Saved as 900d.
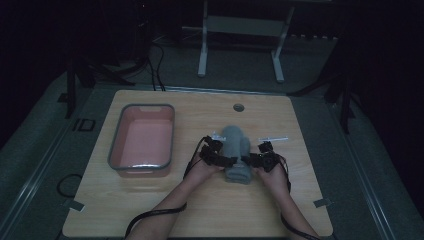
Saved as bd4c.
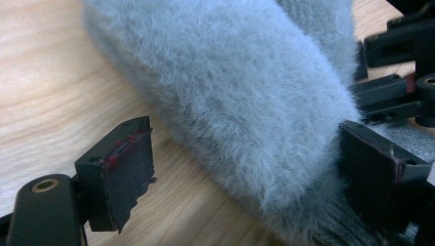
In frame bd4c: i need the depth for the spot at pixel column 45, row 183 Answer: approximately 62 millimetres
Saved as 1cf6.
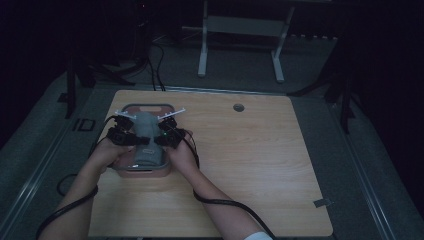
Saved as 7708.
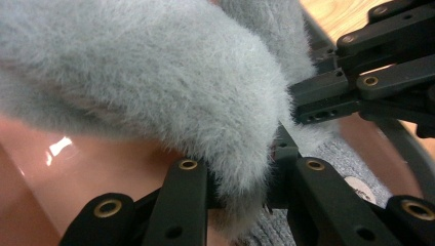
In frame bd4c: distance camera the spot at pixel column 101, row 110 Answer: approximately 111 millimetres
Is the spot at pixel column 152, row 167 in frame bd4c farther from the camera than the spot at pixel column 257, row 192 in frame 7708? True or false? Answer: true
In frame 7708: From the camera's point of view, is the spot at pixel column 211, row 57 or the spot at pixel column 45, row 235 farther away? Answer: the spot at pixel column 45, row 235
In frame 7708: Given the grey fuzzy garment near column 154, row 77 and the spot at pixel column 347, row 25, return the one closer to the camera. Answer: the grey fuzzy garment near column 154, row 77
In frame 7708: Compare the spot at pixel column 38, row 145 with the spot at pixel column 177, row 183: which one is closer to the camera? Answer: the spot at pixel column 177, row 183
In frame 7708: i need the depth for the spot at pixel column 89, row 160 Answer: approximately 156 millimetres
